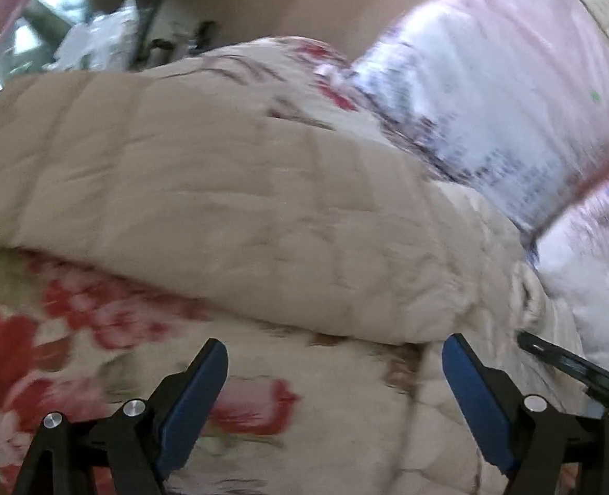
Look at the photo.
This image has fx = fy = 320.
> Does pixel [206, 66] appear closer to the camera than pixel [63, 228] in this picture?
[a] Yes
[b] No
[b]
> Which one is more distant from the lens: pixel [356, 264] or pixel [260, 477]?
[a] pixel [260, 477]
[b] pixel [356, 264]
[b]
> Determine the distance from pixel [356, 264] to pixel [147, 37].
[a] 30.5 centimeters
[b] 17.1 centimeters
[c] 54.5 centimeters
[c]
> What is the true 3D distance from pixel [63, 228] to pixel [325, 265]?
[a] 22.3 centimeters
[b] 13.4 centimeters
[b]
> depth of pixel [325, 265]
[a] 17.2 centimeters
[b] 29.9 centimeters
[a]
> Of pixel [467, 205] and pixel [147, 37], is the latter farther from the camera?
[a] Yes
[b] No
[a]
